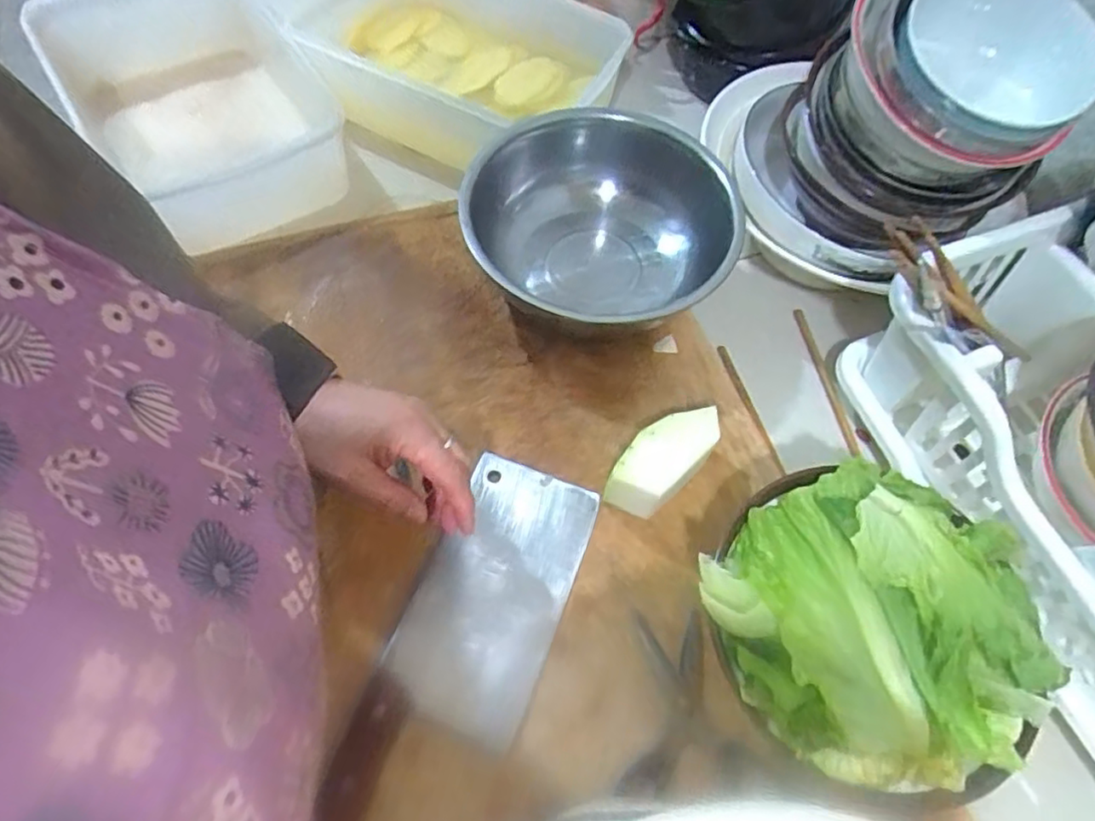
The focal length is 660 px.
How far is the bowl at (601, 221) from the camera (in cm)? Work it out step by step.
Endpoints: (458, 221), (745, 221)
Real size ≈ 26.3 cm
Size in the image = 745 - 458 = 287 px
Depth = focal length × real size / size in the image = 660 × 26.3 / 287 = 60.5 cm
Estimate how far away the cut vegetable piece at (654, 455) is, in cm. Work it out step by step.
Endpoints: (713, 405), (628, 513)
Real size ≈ 10.5 cm
Size in the image = √((713 - 628)² + (513 - 405)²) = 137 px
Depth = focal length × real size / size in the image = 660 × 10.5 / 137 = 50.6 cm
